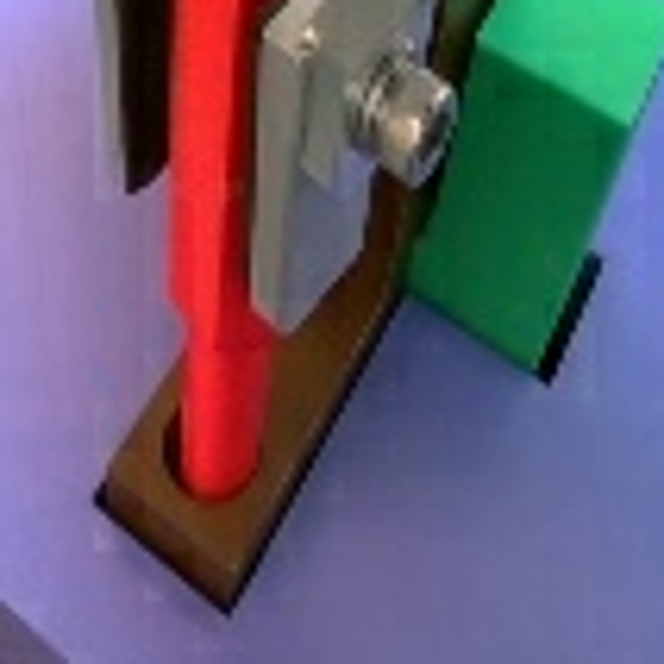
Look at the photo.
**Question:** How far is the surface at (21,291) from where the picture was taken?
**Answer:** 0.215 meters.

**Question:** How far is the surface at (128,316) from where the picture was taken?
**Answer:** 0.216 meters.

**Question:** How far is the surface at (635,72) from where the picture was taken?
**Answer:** 0.189 meters.

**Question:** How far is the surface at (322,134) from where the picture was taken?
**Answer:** 0.123 meters.

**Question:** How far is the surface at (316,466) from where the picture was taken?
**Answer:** 0.205 meters.

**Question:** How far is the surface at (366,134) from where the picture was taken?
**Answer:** 0.120 meters.

